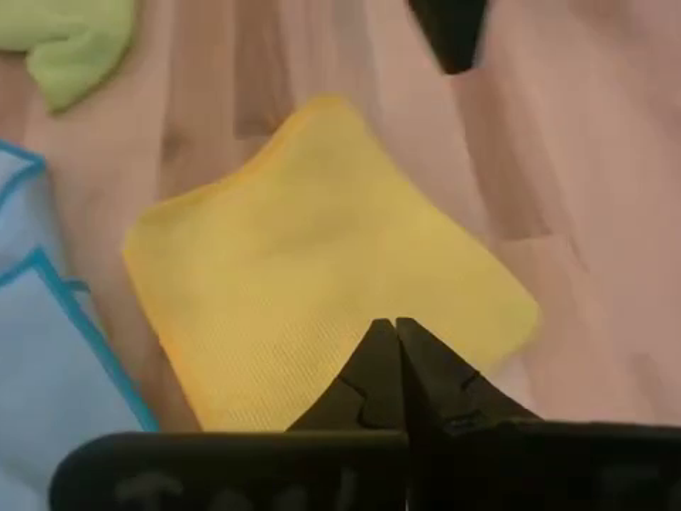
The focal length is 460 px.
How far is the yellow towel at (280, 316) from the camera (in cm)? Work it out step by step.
Physical size ~ 15.3 cm
Edges: (180, 384), (439, 210)
Apparent size = sqrt((439 - 180)**2 + (384 - 210)**2) = 312 px
Distance = focal length * physical size / apparent size = 460 * 15.3 / 312 = 22.6 cm
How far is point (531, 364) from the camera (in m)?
0.206
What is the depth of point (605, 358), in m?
0.205
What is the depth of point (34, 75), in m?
0.281
